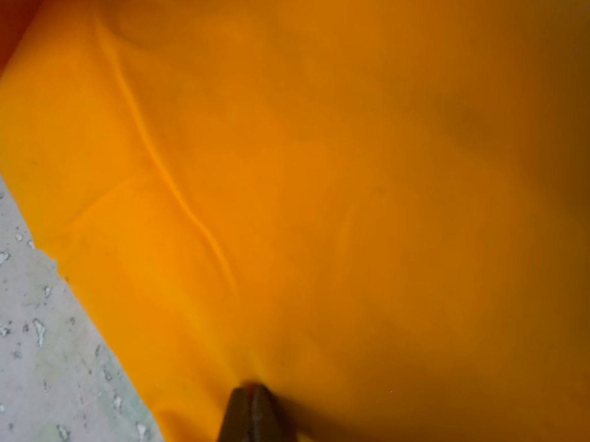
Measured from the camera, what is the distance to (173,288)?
3.81 inches

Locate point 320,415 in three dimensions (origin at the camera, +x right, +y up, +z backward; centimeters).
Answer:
(0.5, -4.5, -8.6)

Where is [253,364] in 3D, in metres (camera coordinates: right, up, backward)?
(-0.012, -0.035, -0.089)

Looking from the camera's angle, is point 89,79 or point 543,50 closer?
point 543,50

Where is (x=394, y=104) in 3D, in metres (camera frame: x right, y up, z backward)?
(0.023, 0.026, -0.085)

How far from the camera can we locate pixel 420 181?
0.271 ft

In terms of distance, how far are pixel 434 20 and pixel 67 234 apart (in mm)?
130

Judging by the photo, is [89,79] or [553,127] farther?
[89,79]

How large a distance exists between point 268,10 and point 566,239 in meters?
0.086

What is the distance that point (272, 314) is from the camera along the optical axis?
0.089 m

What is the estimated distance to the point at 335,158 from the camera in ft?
0.284

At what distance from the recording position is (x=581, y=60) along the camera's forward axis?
3.19 inches

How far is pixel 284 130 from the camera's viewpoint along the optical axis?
9.0 cm

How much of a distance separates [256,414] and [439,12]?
9.7 centimetres

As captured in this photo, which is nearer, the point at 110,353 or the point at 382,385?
the point at 382,385

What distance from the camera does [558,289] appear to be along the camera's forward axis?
0.079 metres

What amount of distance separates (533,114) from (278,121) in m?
0.056

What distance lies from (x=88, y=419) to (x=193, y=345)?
57 mm

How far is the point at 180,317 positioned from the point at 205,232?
25mm

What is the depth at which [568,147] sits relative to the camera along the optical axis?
80 mm

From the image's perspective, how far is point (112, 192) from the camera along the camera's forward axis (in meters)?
0.105
